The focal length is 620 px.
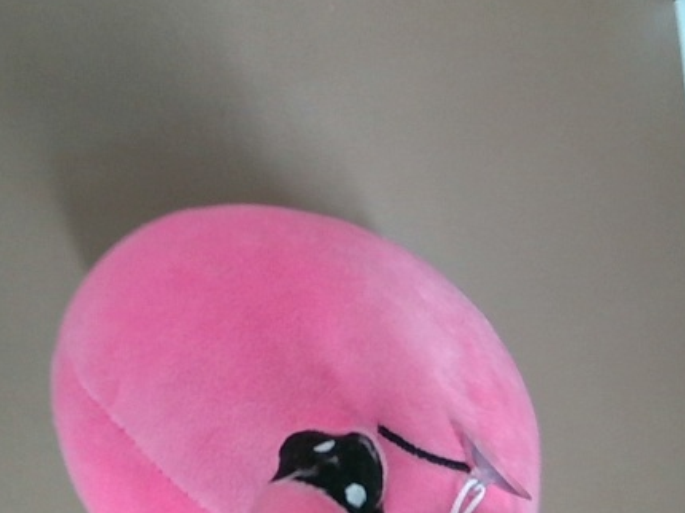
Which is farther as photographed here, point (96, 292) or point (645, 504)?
point (645, 504)

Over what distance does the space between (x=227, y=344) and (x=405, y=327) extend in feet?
0.160

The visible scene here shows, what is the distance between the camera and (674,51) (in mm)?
422

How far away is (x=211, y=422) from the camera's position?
0.150m

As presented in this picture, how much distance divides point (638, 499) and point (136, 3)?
48.6 cm

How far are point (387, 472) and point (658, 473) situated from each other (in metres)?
0.414

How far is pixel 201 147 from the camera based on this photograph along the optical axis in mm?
388

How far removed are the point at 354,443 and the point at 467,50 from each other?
13.67 inches

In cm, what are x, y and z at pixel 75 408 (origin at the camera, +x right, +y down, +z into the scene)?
(-7.6, 4.4, 17.7)

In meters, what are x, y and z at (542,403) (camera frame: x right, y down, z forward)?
(0.143, 0.106, 0.430)

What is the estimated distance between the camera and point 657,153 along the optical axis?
426mm

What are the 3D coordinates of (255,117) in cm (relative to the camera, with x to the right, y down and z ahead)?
(-5.3, -8.6, 39.0)

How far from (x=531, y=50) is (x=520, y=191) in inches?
3.67

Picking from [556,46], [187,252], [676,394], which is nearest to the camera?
[187,252]

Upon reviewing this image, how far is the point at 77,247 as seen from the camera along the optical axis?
383 millimetres

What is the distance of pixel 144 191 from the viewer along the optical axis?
1.264 feet

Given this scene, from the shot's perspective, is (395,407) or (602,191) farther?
(602,191)

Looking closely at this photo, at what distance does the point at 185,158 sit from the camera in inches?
15.24

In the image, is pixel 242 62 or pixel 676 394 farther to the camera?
pixel 676 394

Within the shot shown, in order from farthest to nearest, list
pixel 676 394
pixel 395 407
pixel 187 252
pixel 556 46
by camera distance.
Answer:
pixel 676 394 > pixel 556 46 > pixel 187 252 > pixel 395 407

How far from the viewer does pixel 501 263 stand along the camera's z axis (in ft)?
1.371

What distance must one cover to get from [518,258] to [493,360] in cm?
18.7

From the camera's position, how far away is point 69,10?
0.372 meters
